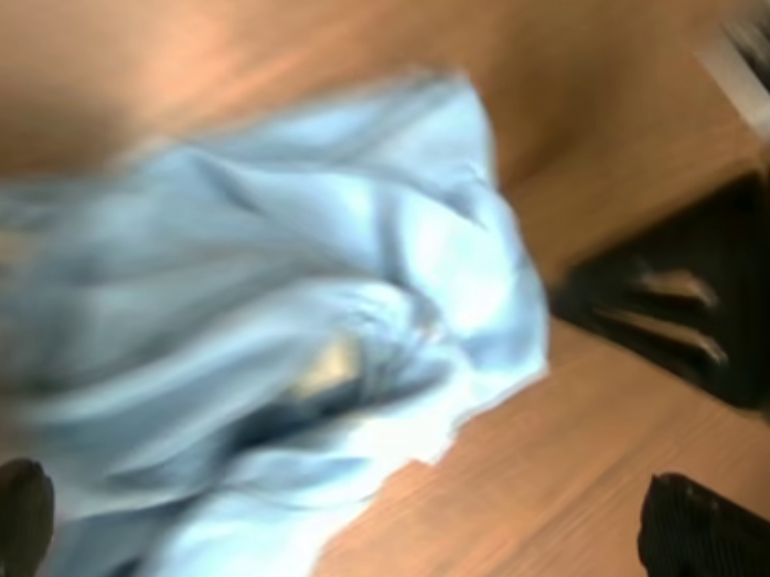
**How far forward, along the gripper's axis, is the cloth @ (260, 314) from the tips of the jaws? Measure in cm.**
~13.6 cm

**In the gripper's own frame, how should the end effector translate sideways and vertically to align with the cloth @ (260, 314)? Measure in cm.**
left 3.3 cm / down 4.6 cm

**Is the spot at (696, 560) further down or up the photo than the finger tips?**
down

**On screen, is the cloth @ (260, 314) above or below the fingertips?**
above

